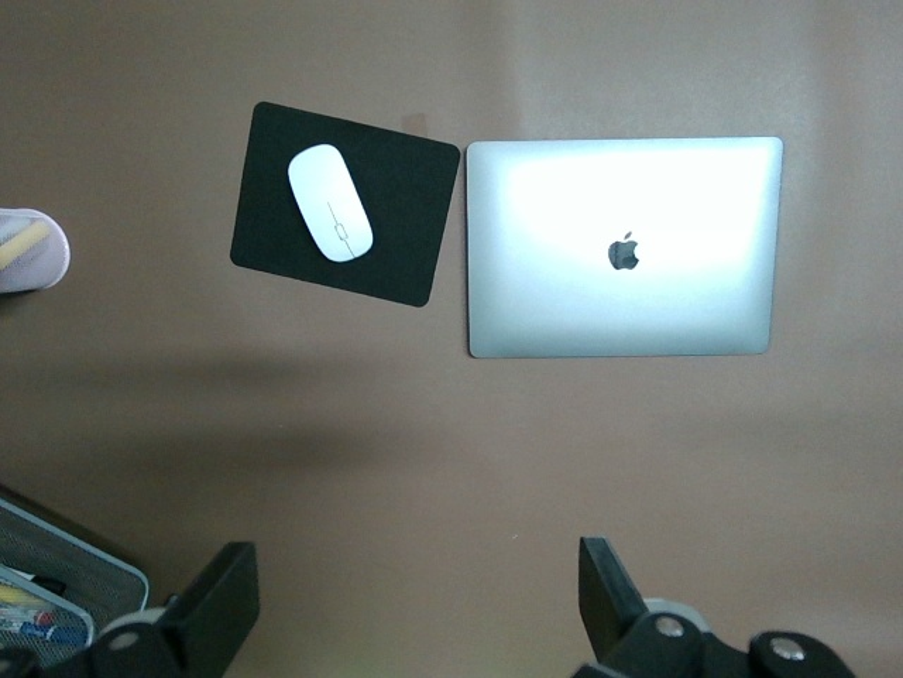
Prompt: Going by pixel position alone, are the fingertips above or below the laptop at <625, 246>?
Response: In the photo, the fingertips are below the laptop at <625, 246>.

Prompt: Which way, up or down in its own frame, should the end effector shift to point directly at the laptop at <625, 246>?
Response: Move up.

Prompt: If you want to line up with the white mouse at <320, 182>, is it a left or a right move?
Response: From what I can see, left.

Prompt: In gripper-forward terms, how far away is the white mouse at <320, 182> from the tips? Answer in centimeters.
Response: About 37.0 cm.

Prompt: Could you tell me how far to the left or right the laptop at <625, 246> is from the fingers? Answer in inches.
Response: Roughly 7.0 in right for the laptop at <625, 246>.

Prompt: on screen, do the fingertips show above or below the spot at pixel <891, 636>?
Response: The fingertips appear above the spot at pixel <891, 636> in the photo.

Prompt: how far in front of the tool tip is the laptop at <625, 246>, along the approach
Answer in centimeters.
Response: 38.6 cm more.

